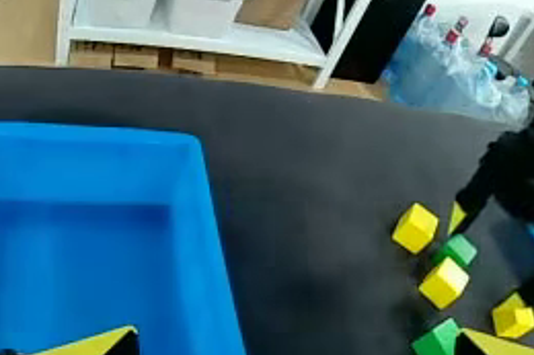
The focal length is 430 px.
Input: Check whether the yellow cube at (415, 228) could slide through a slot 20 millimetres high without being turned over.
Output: No
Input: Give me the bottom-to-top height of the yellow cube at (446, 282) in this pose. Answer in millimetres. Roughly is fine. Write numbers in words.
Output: Thirty millimetres
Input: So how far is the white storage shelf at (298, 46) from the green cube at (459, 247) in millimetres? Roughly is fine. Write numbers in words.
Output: One thousand five hundred forty-eight millimetres
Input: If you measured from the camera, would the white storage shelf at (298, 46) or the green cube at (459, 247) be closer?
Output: The green cube
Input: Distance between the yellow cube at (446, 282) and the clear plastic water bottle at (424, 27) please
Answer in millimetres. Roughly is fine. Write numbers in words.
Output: One thousand nine hundred thirteen millimetres
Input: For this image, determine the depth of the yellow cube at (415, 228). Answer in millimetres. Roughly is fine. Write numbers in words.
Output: Three hundred ninety-one millimetres
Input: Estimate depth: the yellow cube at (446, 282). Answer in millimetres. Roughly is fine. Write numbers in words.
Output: Three hundred fifty-eight millimetres
